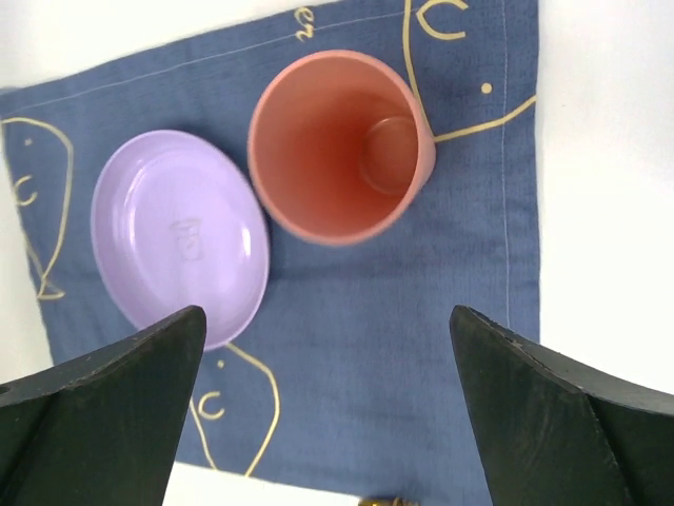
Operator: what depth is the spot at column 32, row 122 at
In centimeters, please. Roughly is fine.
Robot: The spot at column 32, row 122 sits about 44 centimeters away.
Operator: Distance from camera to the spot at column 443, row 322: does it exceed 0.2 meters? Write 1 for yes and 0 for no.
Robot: 1
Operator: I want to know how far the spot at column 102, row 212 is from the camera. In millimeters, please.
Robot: That's 403 millimeters.
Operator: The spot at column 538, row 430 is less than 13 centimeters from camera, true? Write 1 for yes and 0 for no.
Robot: 1
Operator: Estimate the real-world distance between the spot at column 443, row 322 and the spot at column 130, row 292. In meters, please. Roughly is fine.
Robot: Looks like 0.31 meters.
